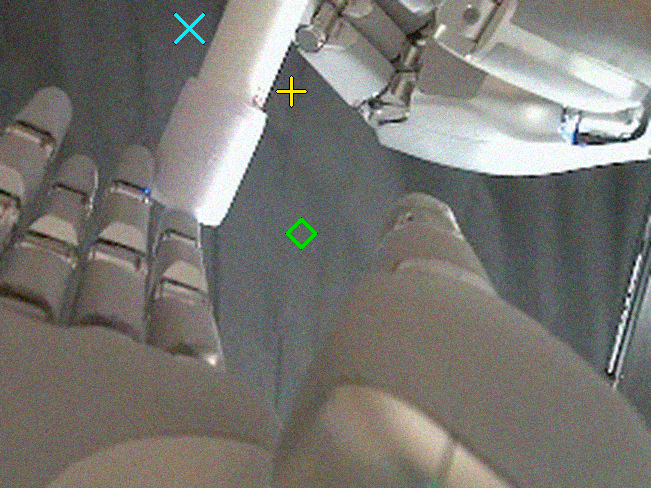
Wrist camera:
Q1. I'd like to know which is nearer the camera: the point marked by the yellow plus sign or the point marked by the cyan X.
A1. point marked by the cyan X

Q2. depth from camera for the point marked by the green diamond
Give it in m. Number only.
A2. 0.752

